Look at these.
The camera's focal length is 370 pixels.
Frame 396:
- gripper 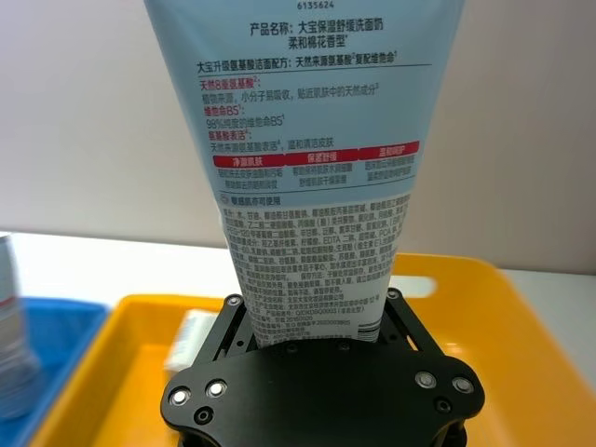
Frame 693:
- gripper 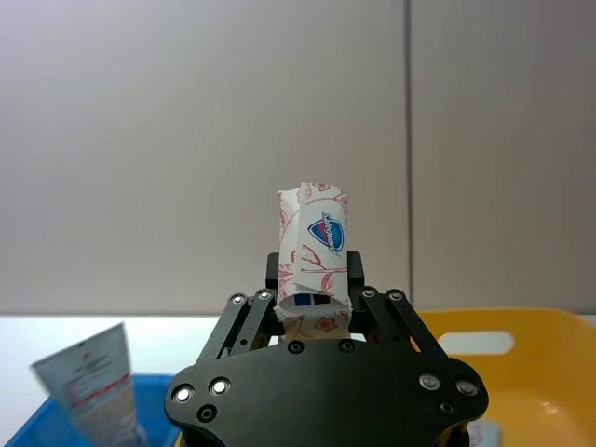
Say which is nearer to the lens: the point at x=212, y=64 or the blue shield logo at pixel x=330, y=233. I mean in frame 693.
the blue shield logo at pixel x=330, y=233
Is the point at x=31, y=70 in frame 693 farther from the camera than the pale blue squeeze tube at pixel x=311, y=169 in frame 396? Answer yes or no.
yes
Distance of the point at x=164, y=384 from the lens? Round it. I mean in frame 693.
about 40 cm
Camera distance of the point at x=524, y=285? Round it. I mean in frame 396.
about 50 cm
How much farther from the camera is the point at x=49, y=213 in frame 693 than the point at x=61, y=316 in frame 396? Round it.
21 cm
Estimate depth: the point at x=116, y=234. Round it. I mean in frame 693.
about 56 cm
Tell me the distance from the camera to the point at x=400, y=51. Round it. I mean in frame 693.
about 40 cm
